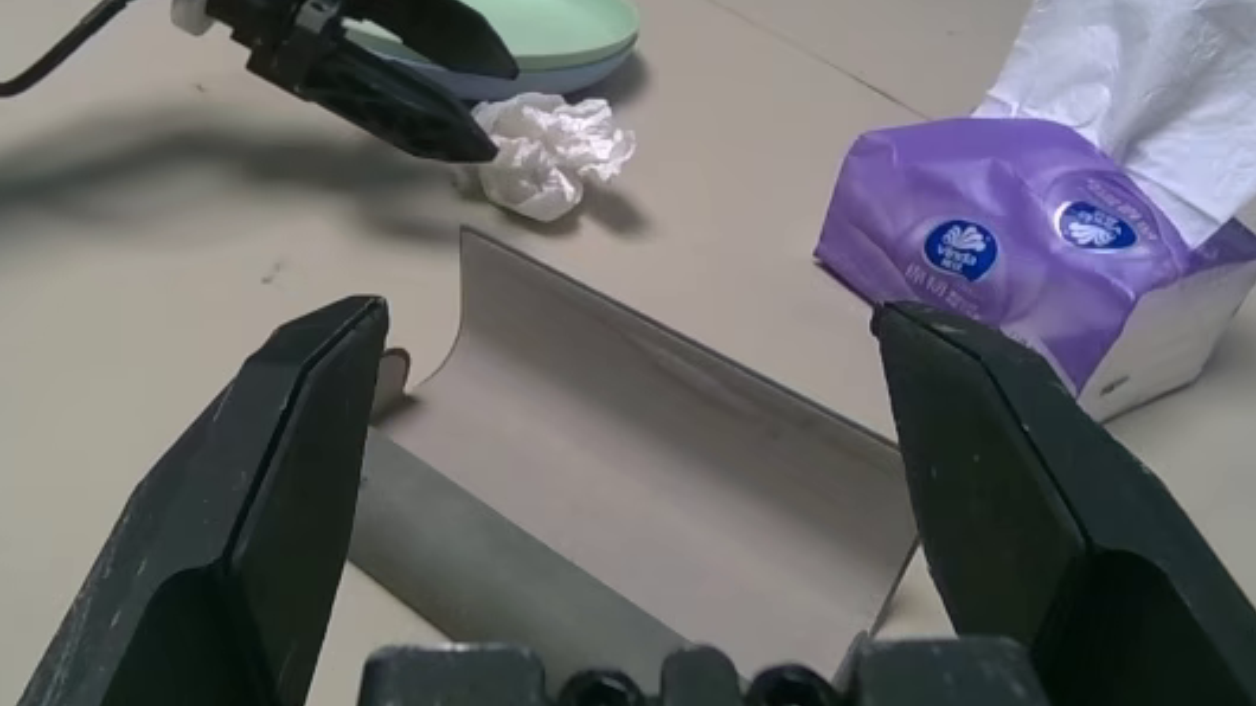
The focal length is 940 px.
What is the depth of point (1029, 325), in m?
0.317
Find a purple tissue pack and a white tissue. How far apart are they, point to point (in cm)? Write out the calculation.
Purple tissue pack: pixel (1005, 223), depth ≈ 32.5 cm
White tissue: pixel (1157, 46), depth ≈ 32.2 cm
Gap across the image ≈ 8.0 cm
Depth gap = 32.5 - 32.2 = 0.3 cm
Straight-line distance = √(gap across the image² + depth gap²) = √(8.0² + 0.3²) = 8.0 cm
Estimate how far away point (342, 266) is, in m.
0.355
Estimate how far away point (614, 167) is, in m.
0.383
